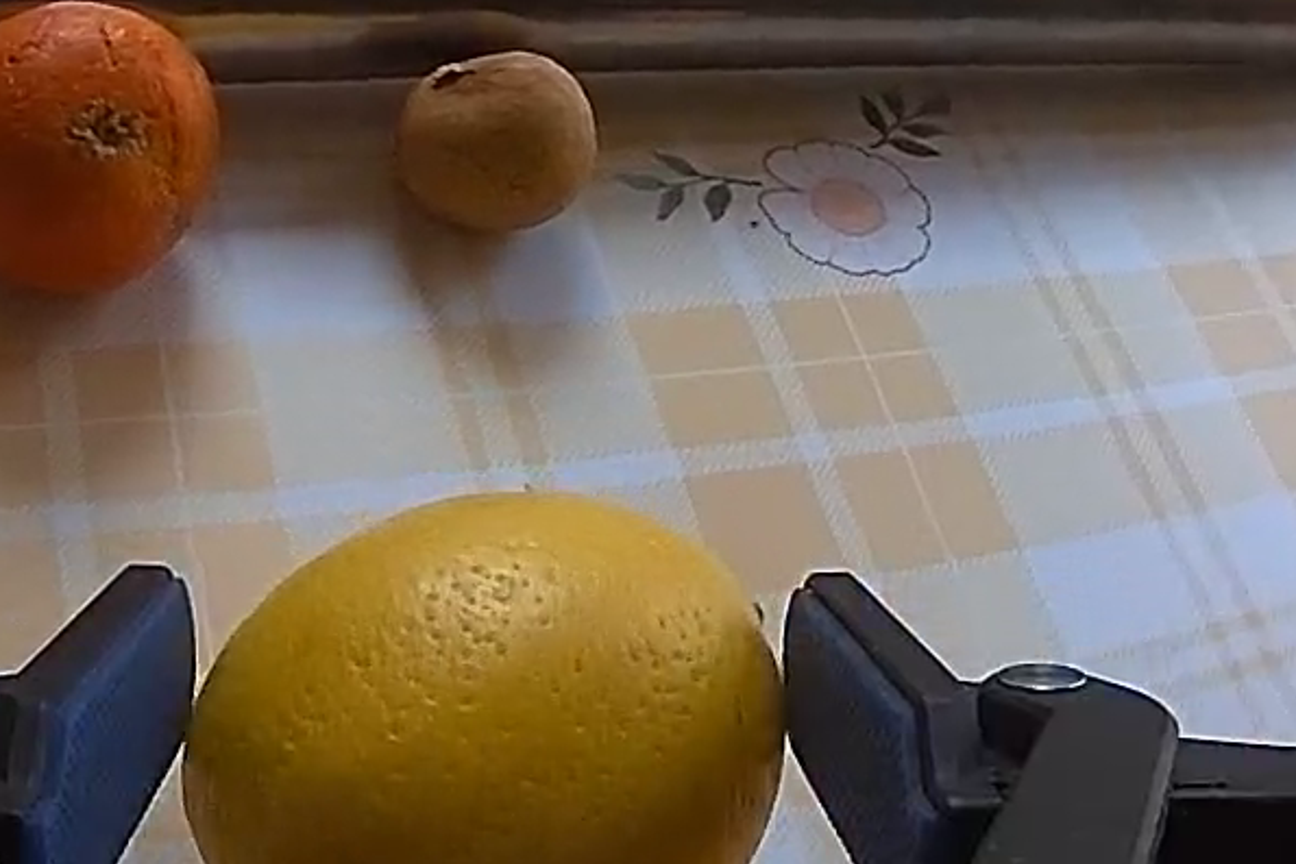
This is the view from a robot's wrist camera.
**Question:** the brown fruit located at (493, 149) broader than 0.05 metres
(1) No (2) Yes
**Answer:** 1

**Question:** How far into the scene is the lemon located at (482, 758), counting from the camera?
(1) 0.079 metres (2) 0.127 metres
**Answer:** 2

**Question:** What's the 3D distance the lemon located at (482, 758) to the brown fruit located at (493, 149)?
(1) 0.117 metres (2) 0.170 metres
**Answer:** 1

